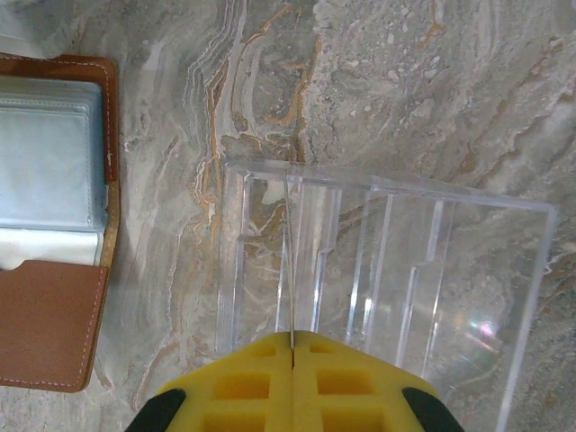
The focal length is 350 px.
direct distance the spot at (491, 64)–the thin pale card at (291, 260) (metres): 0.130
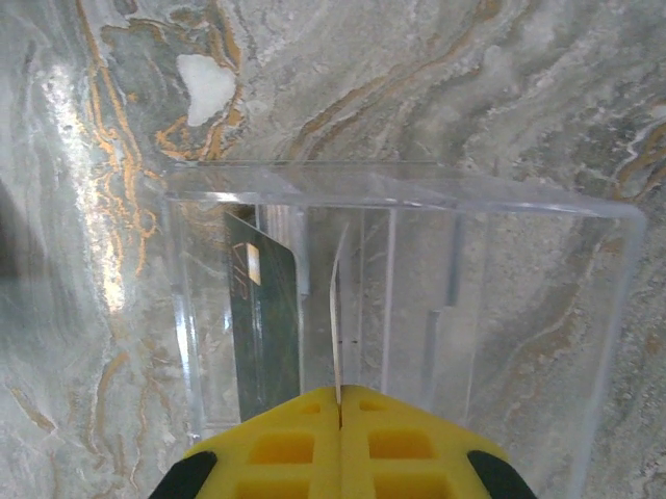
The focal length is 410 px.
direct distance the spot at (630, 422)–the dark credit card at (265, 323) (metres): 0.156
